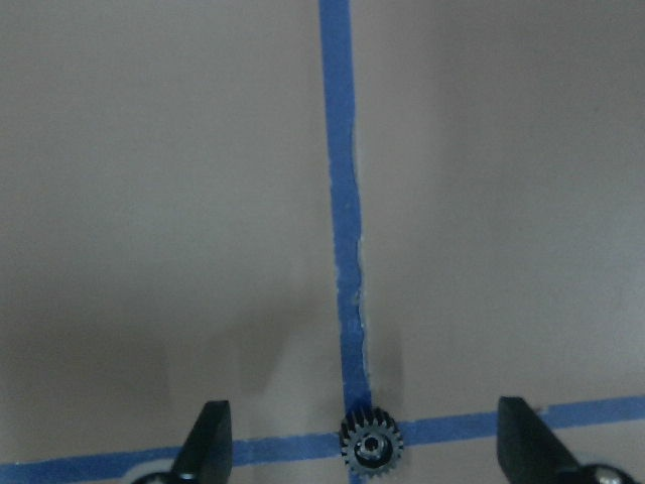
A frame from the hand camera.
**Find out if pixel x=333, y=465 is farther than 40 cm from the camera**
no

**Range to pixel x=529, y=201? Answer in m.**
0.163

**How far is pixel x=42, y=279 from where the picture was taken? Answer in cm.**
15.6

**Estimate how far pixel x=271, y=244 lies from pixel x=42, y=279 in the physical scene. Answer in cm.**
7.7

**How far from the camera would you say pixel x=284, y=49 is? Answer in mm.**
151

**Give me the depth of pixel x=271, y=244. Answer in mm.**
159

